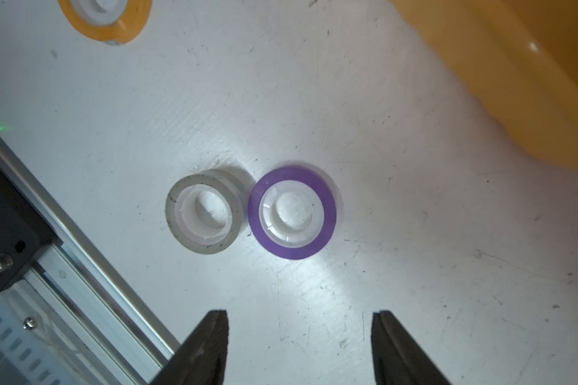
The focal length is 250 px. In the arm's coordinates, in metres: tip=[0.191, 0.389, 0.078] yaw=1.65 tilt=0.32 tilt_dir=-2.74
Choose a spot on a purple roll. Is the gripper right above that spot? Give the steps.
Purple roll: at (291, 213)
Spot straight below the gripper: (319, 252)
Error right in the image ≈ -0.017 m
Error up in the image ≈ 0.023 m
Image right, in the arm's axes = (cos(yaw), sin(yaw)) = (cos(1.65), sin(1.65)) = (-0.079, 0.997)
Image up, in the arm's axes = (-sin(yaw), cos(yaw)) = (-0.997, -0.079)
Move = error right × image right + error up × image up = -0.017 × (-0.079, 0.997) + 0.023 × (-0.997, -0.079) = (-0.022, -0.019) m
Goal = tip + move = (0.191, 0.389) + (-0.022, -0.019) = (0.169, 0.370) m
Length of the move = √((-0.022)² + (-0.019)²) = 0.029 m
Lined up (within 0.02 m)? 0.029 ≥ 0.02, so no
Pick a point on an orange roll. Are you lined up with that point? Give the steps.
Orange roll: at (103, 2)
Spot straight below the gripper: (319, 252)
Error right in the image ≈ -0.128 m
Error up in the image ≈ 0.141 m
Image right, in the arm's axes = (cos(yaw), sin(yaw)) = (cos(1.65), sin(1.65)) = (-0.079, 0.997)
Image up, in the arm's axes = (-sin(yaw), cos(yaw)) = (-0.997, -0.079)
Move = error right × image right + error up × image up = -0.128 × (-0.079, 0.997) + 0.141 × (-0.997, -0.079) = (-0.130, -0.139) m
Goal = tip + move = (0.191, 0.389) + (-0.130, -0.139) = (0.061, 0.250) m
Length of the move = √((-0.130)² + (-0.139)²) = 0.190 m
Lined up (within 0.02 m)? 0.190 ≥ 0.02, so no
